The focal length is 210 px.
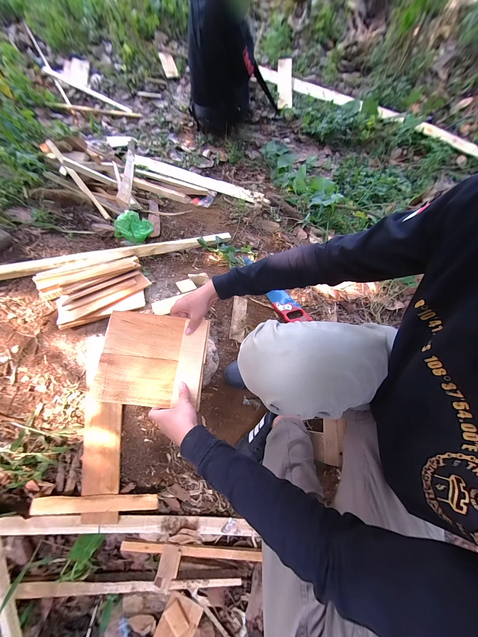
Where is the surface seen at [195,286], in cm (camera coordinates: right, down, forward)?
(-15.8, -11.6, 75.7)

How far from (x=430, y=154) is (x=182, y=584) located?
2599 millimetres

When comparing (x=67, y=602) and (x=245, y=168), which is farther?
(x=245, y=168)

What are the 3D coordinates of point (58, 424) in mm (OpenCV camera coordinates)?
(-522, 306, 599)

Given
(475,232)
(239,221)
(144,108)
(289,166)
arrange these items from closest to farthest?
(475,232), (239,221), (289,166), (144,108)

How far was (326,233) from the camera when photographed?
3.628 feet

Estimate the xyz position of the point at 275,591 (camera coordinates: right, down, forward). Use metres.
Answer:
(0.055, 0.412, 0.312)

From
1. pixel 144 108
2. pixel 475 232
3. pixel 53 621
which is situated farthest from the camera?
pixel 144 108

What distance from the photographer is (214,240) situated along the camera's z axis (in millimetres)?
942

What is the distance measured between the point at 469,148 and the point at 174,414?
2.79 m

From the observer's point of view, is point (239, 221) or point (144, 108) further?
point (144, 108)

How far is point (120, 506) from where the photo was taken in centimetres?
58.4

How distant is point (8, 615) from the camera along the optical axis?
0.51 meters

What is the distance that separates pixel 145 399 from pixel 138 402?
0.01 meters

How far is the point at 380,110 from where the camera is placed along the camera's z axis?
168.8 cm

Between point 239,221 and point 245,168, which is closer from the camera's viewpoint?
point 239,221

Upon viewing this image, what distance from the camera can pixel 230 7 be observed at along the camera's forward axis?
1.13 meters

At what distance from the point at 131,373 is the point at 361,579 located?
1.560ft

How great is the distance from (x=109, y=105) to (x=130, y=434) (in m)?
2.66

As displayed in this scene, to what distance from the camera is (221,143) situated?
1.67 m

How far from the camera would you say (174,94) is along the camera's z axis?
1919mm

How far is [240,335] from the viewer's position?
2.307 ft

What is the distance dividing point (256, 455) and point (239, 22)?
213.2cm
